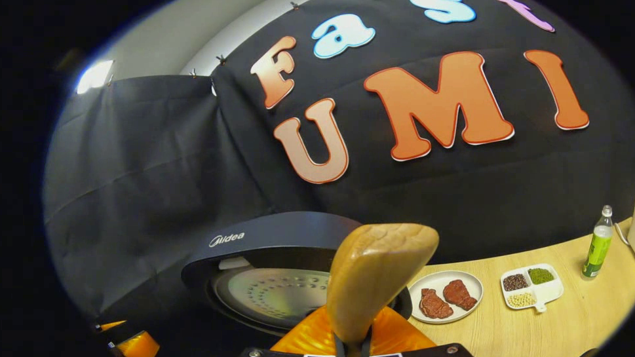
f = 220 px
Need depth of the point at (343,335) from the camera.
Looks like 3.0 in.
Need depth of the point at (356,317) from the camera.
Looks like 2.8 in.
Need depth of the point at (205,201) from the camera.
Looks like 36.9 in.
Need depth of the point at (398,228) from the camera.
Looks like 2.9 in.
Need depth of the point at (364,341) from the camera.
Looks like 2.8 in.
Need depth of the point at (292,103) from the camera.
Looks like 28.5 in.
